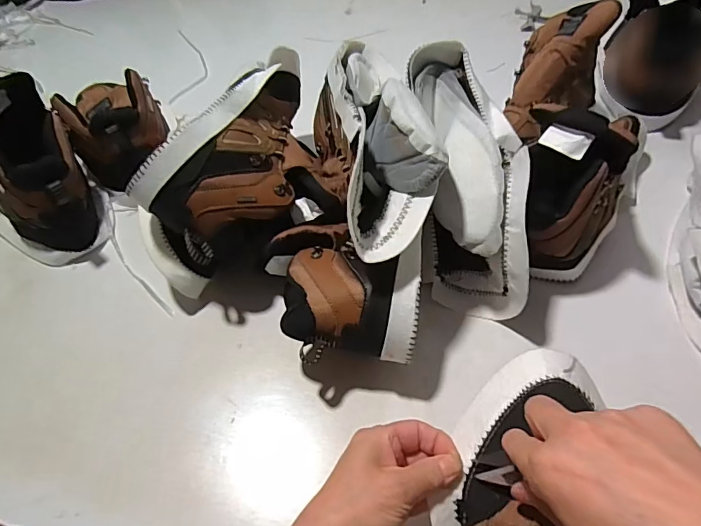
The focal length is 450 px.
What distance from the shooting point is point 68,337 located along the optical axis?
1.579 ft

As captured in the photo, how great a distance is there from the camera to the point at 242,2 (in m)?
1.061

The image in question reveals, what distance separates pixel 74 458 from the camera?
0.411 metres

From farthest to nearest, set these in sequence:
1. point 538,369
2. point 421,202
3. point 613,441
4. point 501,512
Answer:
point 421,202
point 538,369
point 501,512
point 613,441

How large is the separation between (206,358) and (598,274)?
424mm

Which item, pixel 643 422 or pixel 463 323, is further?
pixel 463 323

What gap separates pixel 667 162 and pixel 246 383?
596 mm

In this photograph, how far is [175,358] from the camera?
464 mm

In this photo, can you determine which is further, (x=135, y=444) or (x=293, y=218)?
(x=293, y=218)

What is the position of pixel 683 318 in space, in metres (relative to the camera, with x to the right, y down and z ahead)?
(0.326, 0.053, 0.466)

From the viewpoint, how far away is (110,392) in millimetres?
444

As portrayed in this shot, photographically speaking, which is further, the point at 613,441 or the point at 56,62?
the point at 56,62

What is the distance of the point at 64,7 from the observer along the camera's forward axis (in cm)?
105.6

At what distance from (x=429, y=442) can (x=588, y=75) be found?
501 mm

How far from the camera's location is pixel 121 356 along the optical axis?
46.6 cm

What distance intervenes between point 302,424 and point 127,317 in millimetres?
234

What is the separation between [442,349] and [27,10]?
49.95 inches

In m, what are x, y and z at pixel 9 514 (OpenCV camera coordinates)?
(-0.285, 0.209, 0.378)

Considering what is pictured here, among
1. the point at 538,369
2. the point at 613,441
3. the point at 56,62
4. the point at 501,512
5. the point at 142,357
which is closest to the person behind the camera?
the point at 613,441

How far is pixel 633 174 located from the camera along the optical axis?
1.897 ft

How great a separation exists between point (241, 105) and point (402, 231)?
8.73 inches

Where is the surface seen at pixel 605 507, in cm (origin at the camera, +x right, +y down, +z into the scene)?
(10.8, 10.3, 20.5)

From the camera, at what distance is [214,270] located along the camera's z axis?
50.0cm
